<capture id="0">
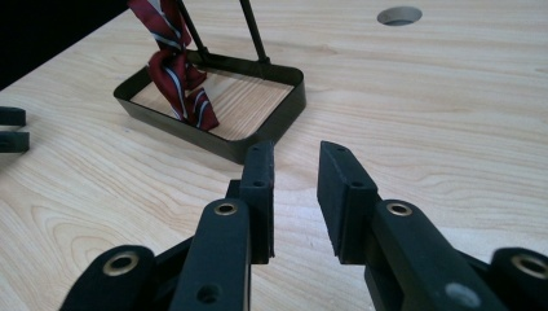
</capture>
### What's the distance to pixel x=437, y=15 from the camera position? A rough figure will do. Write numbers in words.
Twelve inches

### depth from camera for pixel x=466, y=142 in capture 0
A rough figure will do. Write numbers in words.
Eight inches

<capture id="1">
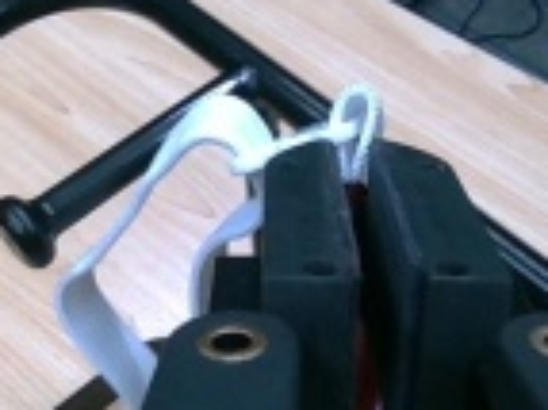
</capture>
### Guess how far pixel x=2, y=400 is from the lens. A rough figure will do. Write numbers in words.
Twelve inches

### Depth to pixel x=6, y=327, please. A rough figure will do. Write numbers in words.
Thirteen inches

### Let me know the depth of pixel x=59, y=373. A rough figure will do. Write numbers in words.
Thirteen inches

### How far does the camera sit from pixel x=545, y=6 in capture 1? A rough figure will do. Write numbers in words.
Fifty-eight inches

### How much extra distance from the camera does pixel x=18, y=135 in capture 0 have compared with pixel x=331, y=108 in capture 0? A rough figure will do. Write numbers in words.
Two inches

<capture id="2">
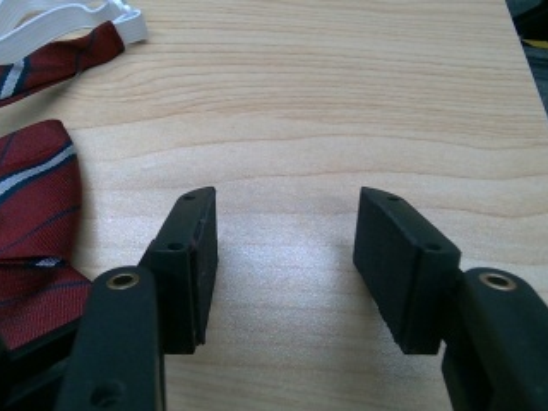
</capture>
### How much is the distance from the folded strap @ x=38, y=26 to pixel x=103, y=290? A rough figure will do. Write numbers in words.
Six inches

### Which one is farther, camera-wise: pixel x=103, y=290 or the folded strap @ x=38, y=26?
The folded strap @ x=38, y=26

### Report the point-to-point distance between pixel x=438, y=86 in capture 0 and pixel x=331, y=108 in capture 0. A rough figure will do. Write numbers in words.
Four inches

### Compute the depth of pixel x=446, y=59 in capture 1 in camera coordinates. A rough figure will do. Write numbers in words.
Seventeen inches

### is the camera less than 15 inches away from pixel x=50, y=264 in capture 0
Yes

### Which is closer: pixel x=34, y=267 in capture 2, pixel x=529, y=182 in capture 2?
Pixel x=34, y=267 in capture 2

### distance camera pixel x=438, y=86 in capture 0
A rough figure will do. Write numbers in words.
Ten inches

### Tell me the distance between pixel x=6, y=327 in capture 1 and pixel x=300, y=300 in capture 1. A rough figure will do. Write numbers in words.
Eleven inches

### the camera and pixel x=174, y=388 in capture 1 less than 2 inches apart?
No

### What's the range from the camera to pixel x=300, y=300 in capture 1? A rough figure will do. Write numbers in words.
Three inches

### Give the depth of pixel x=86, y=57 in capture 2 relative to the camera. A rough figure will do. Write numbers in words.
Six inches

